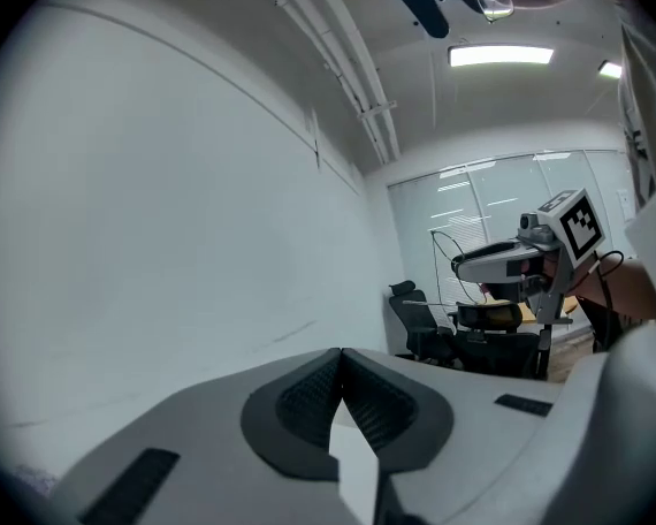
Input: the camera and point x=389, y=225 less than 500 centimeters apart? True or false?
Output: True.
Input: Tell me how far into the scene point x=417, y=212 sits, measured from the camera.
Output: I'd say 193.5 centimeters.
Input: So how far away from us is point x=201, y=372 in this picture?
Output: The depth is 33.1 centimeters.
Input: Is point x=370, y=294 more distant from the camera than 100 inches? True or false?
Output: False.
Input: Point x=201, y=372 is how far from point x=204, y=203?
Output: ~43.7 centimeters
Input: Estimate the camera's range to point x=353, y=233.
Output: That's 146.5 centimeters.
